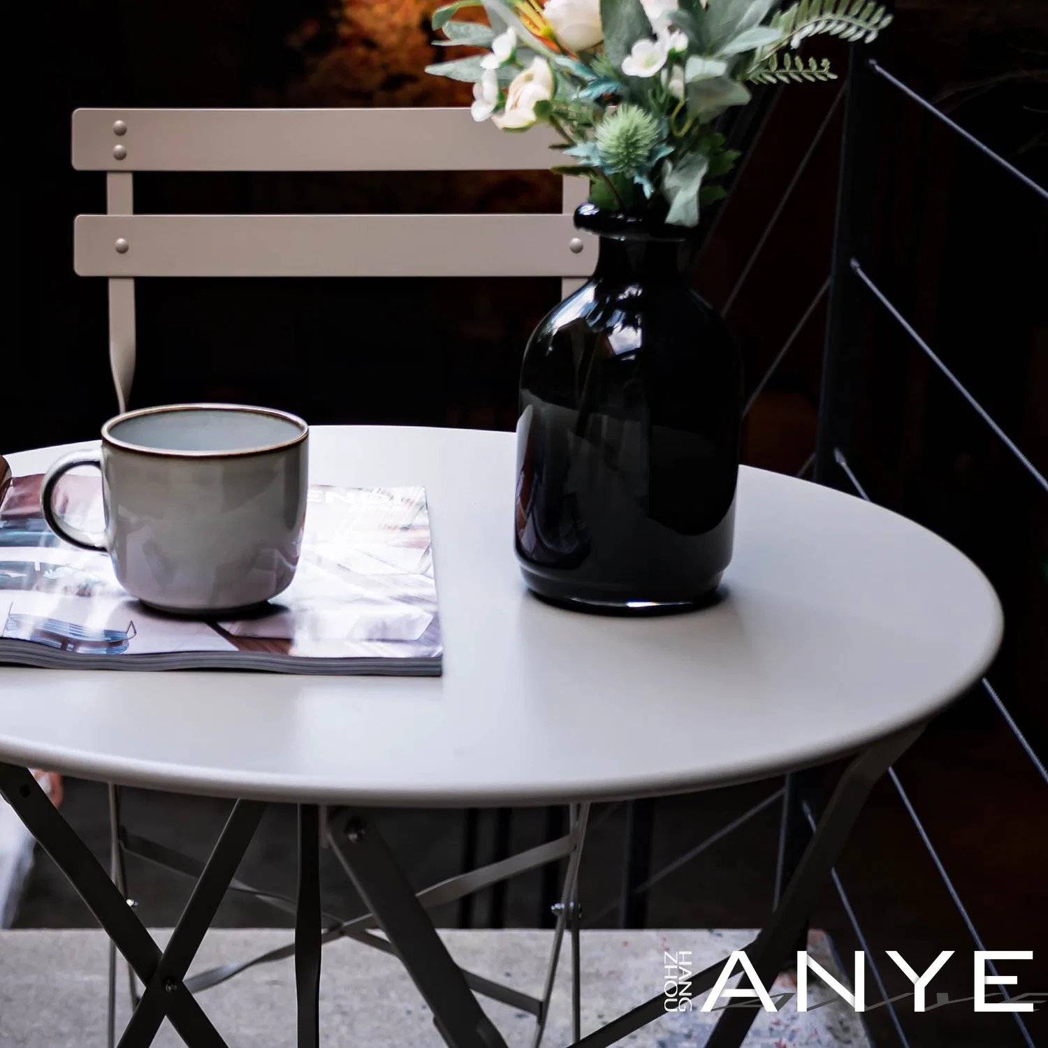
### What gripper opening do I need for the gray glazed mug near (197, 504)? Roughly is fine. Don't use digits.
Ten centimetres.

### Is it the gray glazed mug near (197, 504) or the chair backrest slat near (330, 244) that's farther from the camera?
The chair backrest slat.

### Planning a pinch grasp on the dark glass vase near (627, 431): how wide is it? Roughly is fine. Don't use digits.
Eleven centimetres.

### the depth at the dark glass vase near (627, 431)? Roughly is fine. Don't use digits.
Ninety-seven centimetres.

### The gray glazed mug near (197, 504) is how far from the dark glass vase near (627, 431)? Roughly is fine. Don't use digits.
Twenty-one centimetres.

